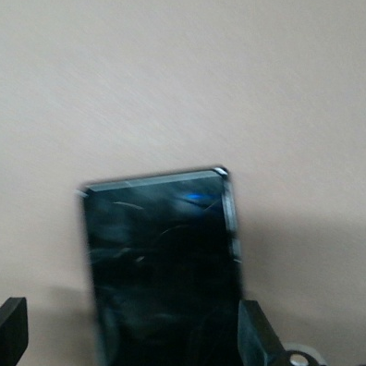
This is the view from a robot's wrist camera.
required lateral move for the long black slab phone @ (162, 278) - right
